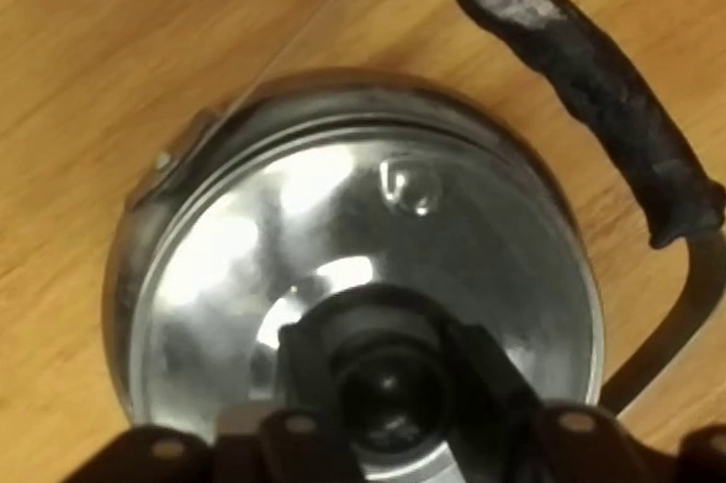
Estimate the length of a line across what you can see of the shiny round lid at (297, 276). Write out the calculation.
Physical span ≈ 8.8 cm
Opposite edges: (141, 291), (581, 250)
Span in pixels = √((581 − 141)² + (291 − 250)²) = 442 px
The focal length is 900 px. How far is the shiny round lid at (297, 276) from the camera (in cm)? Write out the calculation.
Depth = focal length × physical span ÷ span in pixels = 900 × 8.8 ÷ 442 = 17.9 cm
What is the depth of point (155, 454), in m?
0.12
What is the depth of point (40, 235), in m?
0.26
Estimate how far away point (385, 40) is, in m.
0.25
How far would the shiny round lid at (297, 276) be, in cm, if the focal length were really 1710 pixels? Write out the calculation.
Depth = focal length × physical span ÷ span in pixels = 1710 × 8.8 ÷ 442 = 34.0 cm
